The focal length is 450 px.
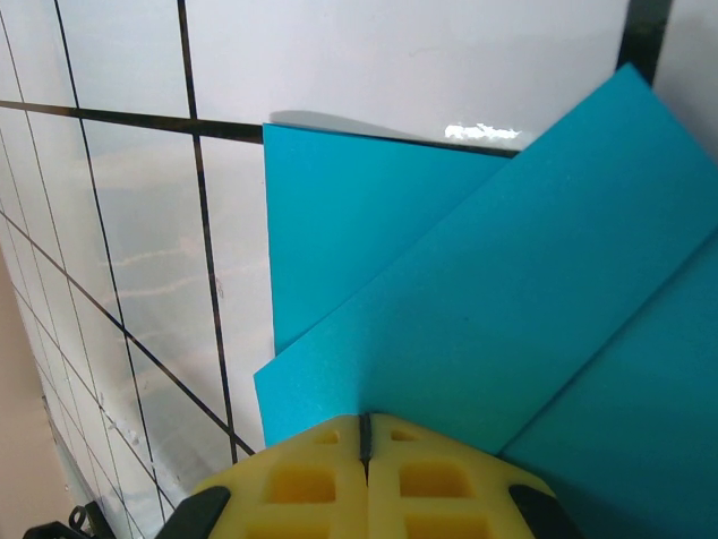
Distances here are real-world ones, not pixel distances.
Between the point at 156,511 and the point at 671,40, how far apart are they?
0.33 meters

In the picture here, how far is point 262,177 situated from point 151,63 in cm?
5.7

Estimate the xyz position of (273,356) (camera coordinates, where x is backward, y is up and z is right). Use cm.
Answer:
(-11.8, -2.3, -2.2)

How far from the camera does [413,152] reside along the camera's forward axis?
6.8cm

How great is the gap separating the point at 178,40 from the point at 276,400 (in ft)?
0.31

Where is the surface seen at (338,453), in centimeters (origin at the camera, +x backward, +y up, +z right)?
(-7.2, -3.0, -0.3)

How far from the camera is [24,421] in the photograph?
1.981 ft

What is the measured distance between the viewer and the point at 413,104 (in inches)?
2.62

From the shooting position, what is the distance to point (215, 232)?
122 millimetres

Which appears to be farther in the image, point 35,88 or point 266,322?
point 35,88

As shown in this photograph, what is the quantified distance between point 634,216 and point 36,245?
0.39 metres

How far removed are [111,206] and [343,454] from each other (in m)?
0.16

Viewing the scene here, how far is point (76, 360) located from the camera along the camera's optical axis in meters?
0.34

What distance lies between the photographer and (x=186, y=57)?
0.358ft

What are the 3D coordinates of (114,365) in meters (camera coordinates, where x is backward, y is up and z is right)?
(-0.250, -0.054, -0.138)

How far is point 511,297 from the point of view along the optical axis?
6.4 cm

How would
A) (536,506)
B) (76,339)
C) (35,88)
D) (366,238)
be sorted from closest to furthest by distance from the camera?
(536,506), (366,238), (35,88), (76,339)

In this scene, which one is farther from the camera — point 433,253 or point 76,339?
point 76,339

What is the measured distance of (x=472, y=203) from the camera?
64mm

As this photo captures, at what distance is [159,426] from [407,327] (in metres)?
0.19

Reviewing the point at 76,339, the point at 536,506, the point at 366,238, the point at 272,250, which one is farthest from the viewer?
the point at 76,339

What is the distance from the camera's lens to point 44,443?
0.63 m

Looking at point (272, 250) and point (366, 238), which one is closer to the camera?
point (366, 238)
